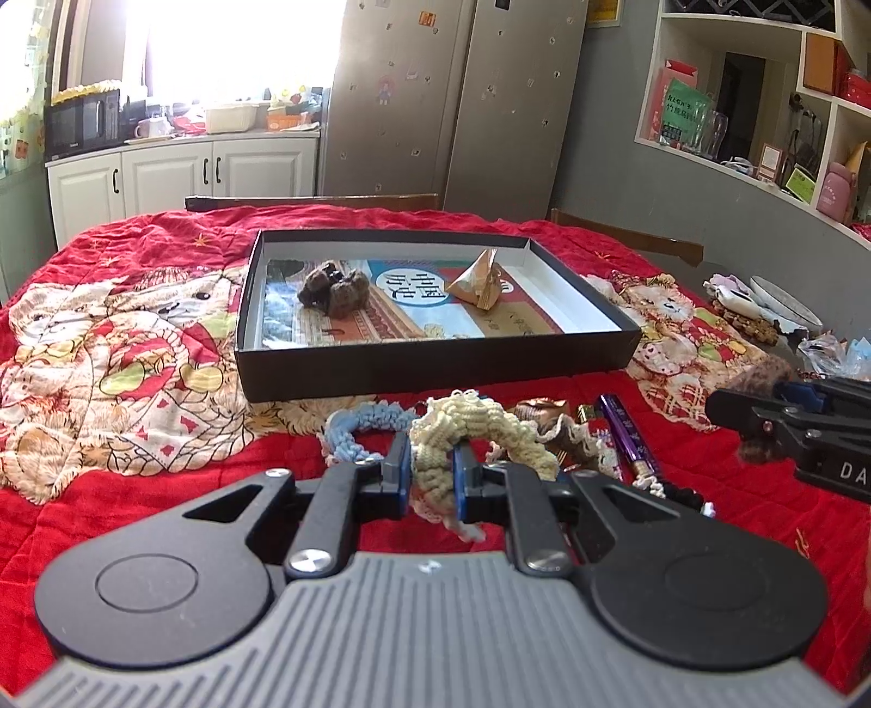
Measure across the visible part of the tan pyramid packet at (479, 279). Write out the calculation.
True size: about 3.9 cm
Opposite edges: (469, 268), (497, 298)
Size in pixels = sqrt((497 - 469)^2 + (298 - 268)^2) = 41 px
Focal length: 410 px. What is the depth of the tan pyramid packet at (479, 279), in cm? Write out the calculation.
Distance = focal length * true size / size in pixels = 410 * 3.9 / 41 = 39.0 cm
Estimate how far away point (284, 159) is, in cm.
151.5
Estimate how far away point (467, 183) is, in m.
1.445
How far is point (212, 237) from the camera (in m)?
0.441
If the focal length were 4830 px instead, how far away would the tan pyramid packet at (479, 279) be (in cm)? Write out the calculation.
Distance = focal length * true size / size in pixels = 4830 * 3.9 / 41 = 459.4 cm
